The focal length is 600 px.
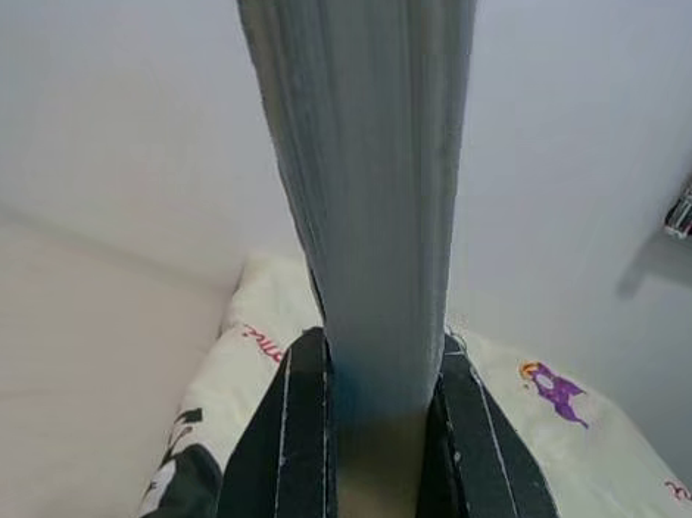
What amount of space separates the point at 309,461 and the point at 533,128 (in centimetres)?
88.6

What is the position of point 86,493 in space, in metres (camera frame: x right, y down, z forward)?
(-0.207, 0.187, 0.470)

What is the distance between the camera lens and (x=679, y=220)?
903mm

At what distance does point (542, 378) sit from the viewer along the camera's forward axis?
913mm

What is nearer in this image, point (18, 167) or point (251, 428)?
point (251, 428)

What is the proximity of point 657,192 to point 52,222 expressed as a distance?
912 millimetres

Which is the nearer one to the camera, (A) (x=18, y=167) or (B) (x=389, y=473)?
(B) (x=389, y=473)

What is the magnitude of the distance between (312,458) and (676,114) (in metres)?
0.988

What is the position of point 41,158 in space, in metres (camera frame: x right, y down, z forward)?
(-0.434, -0.144, 0.844)

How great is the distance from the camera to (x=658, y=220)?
0.940 m

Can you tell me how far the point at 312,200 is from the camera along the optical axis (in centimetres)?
6.6

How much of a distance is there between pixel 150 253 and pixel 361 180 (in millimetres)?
883

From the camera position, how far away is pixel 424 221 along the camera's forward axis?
0.065 metres

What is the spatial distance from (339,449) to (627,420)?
95.0 cm

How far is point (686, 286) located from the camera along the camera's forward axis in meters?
0.976

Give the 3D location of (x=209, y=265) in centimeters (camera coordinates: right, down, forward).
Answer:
(-20.7, 0.9, 90.7)

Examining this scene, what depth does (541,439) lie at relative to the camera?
2.552ft

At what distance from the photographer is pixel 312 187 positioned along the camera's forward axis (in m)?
0.065

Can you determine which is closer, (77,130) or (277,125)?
(277,125)

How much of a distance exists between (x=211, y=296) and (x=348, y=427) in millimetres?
833

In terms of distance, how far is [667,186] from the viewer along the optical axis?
36.39 inches
